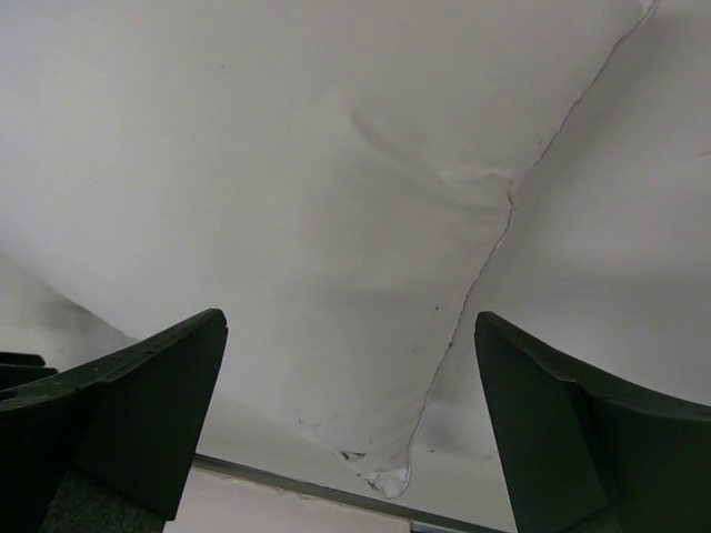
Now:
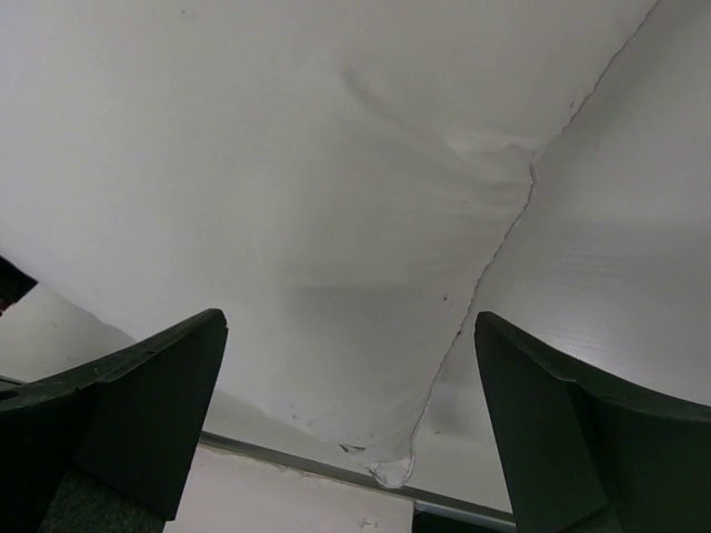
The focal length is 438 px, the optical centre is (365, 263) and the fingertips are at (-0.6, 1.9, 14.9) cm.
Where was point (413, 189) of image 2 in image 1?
[407, 213]
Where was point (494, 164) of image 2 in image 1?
[477, 191]
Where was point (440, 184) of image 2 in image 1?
[430, 209]
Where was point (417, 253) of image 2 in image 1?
[411, 269]
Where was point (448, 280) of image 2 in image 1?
[439, 292]
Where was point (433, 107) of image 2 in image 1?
[423, 144]
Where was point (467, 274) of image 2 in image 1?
[456, 288]
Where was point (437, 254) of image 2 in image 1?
[428, 270]
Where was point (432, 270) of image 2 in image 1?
[424, 284]
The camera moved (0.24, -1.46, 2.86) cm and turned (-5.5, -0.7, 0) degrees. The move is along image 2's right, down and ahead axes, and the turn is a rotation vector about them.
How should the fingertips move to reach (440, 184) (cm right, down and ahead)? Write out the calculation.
Same point in image 1: (430, 209)
Lens distortion: small
With the camera's turn undone = (430, 209) rotated by (5.5, 0.7, 0) degrees = (437, 166)
Disparity in y = 166 - 184 = -18 px
Pixels from centre = 166 - 263 = -97 px
Depth = (focal length × move down - pixels from centre × move ahead) / disparity = (438 × (-1.46) - (-97) × 2.86) / (-18) = (-639.48 - (-277.42)) / (-18) = -362.06 / (-18) = 20.1 cm
Right of the camera = (x - centre x) × depth / focal length = (440 - 365) × 20.1 / 438 = 3.4 cm
Down from the camera = (y - centre y) × depth / focal length = (184 - 263) × 20.1 / 438 = -3.6 cm
From the fingertips = (right, down, depth) - fingertips = (3.4, -3.6, 20.1) - (-0.6, 1.9, 14.9) = (4.0, -5.5, 5.2) cm
Between the fingers? no
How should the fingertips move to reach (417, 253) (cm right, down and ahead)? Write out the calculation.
Same point in image 1: (411, 269)
Lens distortion: small
With the camera's turn undone = (411, 269) rotated by (5.5, 0.7, 0) degrees = (417, 227)
Disparity in y = 227 - 253 = -26 px
Pixels from centre = 227 - 263 = -36 px
Depth = (focal length × move down - pixels from centre × move ahead) / disparity = (438 × (-1.46) - (-36) × 2.86) / (-26) = (-639.48 - (-102.96)) / (-26) = -536.52 / (-26) = 20.6 cm
Right of the camera = (x - centre x) × depth / focal length = (417 - 365) × 20.6 / 438 = 2.4 cm
Down from the camera = (y - centre y) × depth / focal length = (253 - 263) × 20.6 / 438 = -0.5 cm
From the fingertips = (right, down, depth) - fingertips = (2.4, -0.5, 20.6) - (-0.6, 1.9, 14.9) = (3.0, -2.4, 5.7) cm
Between the fingers? no
